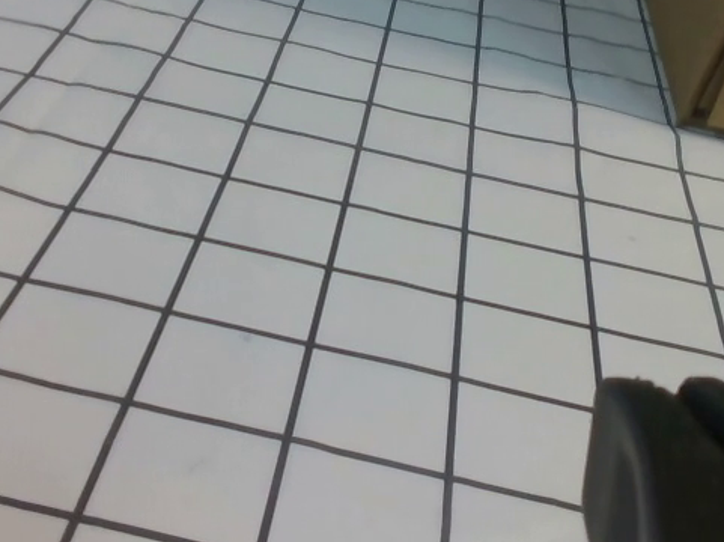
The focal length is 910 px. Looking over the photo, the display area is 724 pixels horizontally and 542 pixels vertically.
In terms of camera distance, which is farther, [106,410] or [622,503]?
[106,410]

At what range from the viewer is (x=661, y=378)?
1.070 feet

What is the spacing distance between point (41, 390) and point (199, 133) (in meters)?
0.150

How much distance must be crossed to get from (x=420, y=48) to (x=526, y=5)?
101 millimetres

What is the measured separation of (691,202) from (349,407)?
210 millimetres

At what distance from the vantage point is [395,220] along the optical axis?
0.365 m

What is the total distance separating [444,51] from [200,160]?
0.563 feet

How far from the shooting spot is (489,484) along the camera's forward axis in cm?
27.7

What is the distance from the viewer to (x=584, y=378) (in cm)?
31.9

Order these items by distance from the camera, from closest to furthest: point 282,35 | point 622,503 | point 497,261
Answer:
point 622,503
point 497,261
point 282,35

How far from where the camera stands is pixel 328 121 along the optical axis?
0.410 m

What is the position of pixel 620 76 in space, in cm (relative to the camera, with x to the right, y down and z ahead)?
(13.8, -10.5, 49.8)

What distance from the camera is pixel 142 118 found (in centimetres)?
38.4

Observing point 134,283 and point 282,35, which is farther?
point 282,35

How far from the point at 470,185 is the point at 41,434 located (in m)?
0.210

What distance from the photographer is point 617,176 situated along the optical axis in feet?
1.381

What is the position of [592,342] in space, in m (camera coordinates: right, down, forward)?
(0.082, 0.026, 0.333)

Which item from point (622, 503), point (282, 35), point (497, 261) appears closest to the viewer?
point (622, 503)

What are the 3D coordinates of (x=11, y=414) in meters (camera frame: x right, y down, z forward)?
(-0.101, 0.042, 0.261)

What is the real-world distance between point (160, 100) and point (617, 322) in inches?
8.36

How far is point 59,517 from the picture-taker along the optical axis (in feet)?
0.789

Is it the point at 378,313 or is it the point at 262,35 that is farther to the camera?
the point at 262,35

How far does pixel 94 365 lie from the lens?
0.920 ft
